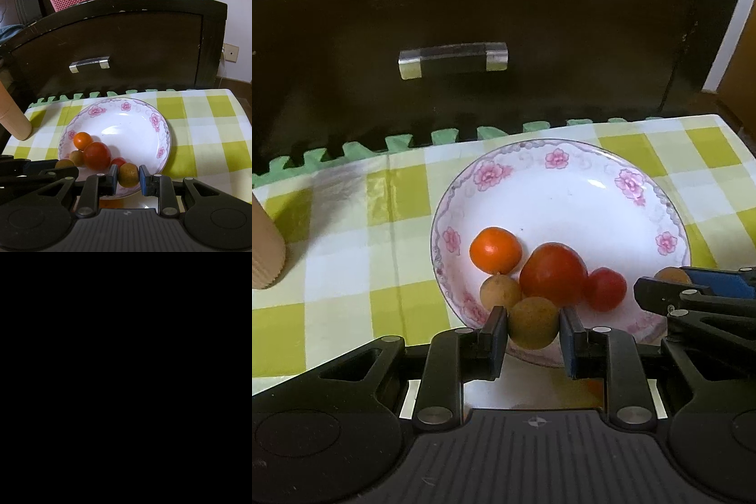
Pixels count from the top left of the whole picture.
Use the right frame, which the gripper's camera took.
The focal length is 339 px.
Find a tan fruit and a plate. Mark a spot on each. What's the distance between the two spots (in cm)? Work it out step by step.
Tan fruit: pixel (532, 322), depth ≈ 14.5 cm
Plate: pixel (632, 185), depth ≈ 27.2 cm
Offset in the image plane ≈ 11.5 cm
Depth offset = 27.2 - 14.5 = 12.7 cm
Distance = sqrt(offset in the image plane^2 + depth offset^2) = sqrt(11.5^2 + 12.7^2) = 17.1 cm
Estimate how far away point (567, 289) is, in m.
0.205
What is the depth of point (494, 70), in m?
0.262
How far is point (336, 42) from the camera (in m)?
0.208
